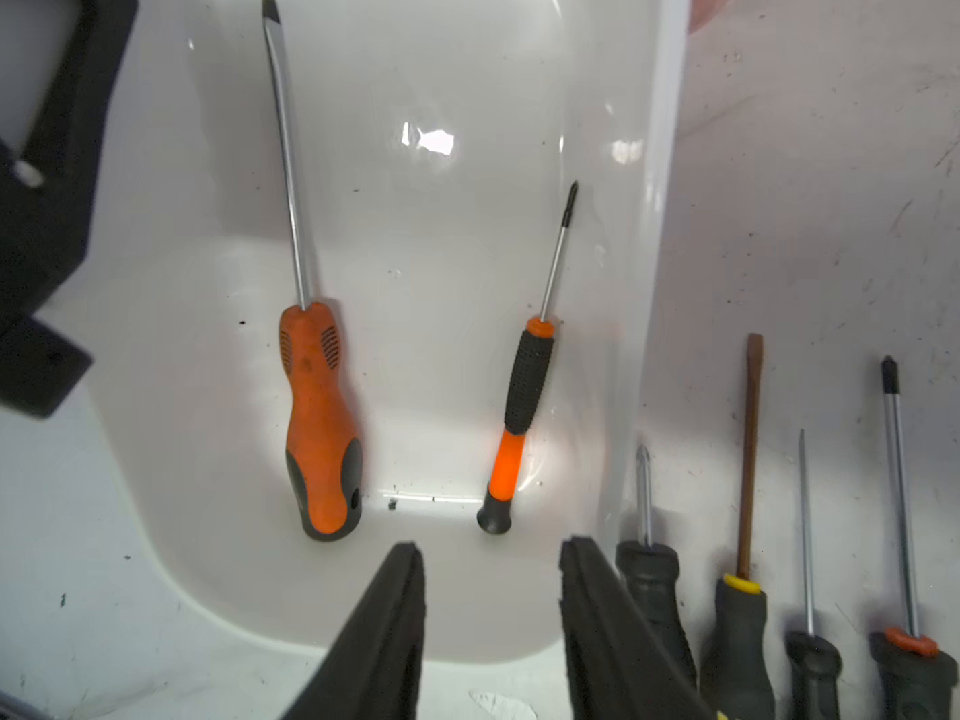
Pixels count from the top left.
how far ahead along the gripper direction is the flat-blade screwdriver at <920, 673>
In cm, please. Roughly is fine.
3

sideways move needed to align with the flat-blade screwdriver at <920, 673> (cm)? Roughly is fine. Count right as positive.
15

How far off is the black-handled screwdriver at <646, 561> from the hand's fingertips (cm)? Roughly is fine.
11

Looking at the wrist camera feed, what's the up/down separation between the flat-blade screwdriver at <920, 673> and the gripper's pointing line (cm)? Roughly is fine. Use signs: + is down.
9

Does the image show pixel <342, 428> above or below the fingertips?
above

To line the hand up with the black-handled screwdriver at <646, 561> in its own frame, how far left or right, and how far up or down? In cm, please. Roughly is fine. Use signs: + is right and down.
[6, 8]

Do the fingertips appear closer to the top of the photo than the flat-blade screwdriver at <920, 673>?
yes

